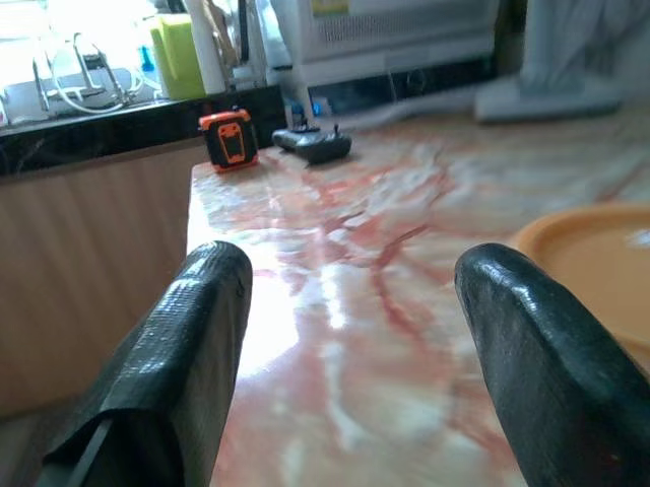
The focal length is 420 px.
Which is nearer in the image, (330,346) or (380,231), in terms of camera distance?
(330,346)

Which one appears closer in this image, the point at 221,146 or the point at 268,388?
the point at 268,388

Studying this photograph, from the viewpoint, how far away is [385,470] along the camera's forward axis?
0.516ft

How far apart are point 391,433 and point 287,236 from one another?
0.751 ft

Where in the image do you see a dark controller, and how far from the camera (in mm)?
(316,144), 610 mm

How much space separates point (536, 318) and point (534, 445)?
2.1 cm

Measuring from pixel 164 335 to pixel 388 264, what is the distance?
0.252 meters

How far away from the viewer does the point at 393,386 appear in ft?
0.643

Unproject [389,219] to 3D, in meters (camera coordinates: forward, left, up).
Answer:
(0.383, -0.056, 0.020)

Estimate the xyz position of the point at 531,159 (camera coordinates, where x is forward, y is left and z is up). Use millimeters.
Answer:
(497, -245, 99)

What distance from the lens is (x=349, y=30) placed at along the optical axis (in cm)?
82.6

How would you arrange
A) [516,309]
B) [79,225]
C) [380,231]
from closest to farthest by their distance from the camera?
1. [516,309]
2. [380,231]
3. [79,225]

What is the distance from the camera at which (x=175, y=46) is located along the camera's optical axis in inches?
38.62

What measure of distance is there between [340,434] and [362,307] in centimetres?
9.4

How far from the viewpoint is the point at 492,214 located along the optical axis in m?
0.361

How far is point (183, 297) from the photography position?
73mm

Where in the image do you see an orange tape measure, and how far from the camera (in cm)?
[224,138], 63.5 cm

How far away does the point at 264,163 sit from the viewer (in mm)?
653

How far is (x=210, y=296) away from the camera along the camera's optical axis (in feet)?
0.246
